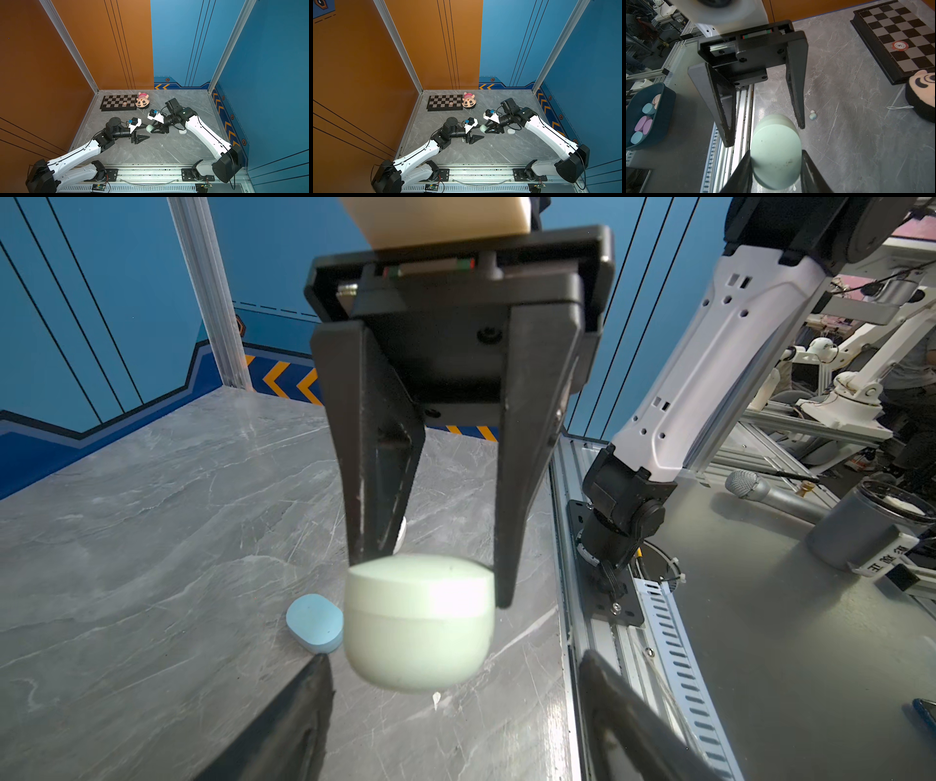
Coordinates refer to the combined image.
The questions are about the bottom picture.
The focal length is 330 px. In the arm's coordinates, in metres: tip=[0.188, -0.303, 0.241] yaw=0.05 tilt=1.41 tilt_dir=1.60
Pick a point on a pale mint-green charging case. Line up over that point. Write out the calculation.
Pale mint-green charging case: at (418, 627)
Going straight down, the gripper lands at: (453, 671)
Gap right in the image: about -0.011 m
Gap up in the image: about -0.005 m (measured parallel to the ground, though from here the point appears above the landing spot)
Image right, in the arm's axes = (cos(yaw), sin(yaw)) = (cos(0.05), sin(0.05)) = (0.999, 0.050)
Image up, in the arm's axes = (-sin(yaw), cos(yaw)) = (-0.050, 0.999)
Move = gap right * image right + gap up * image up = -0.011 * (0.999, 0.050) + (-0.005) * (-0.050, 0.999) = (-0.011, -0.006) m
New position = tip + move = (0.188, -0.303) + (-0.011, -0.006) = (0.177, -0.309) m
Distance to move = sqrt((-0.011)^2 + (-0.006)^2) = 0.013 m
Lined up already (within 0.02 m)? 0.013 < 0.02, so yes
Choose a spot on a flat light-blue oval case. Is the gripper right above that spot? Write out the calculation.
Flat light-blue oval case: at (314, 624)
Going straight down, the gripper lands at: (453, 671)
Gap right in the image: about -0.110 m
Gap up in the image: about 0.135 m
Image right, in the arm's axes = (cos(yaw), sin(yaw)) = (cos(0.05), sin(0.05)) = (0.999, 0.050)
Image up, in the arm's axes = (-sin(yaw), cos(yaw)) = (-0.050, 0.999)
Move = gap right * image right + gap up * image up = -0.110 * (0.999, 0.050) + 0.135 * (-0.050, 0.999) = (-0.117, 0.129) m
New position = tip + move = (0.188, -0.303) + (-0.117, 0.129) = (0.071, -0.174) m
Distance to move = sqrt((-0.117)^2 + 0.129^2) = 0.174 m
Lined up (within 0.02 m)? 0.174 >= 0.02, so no
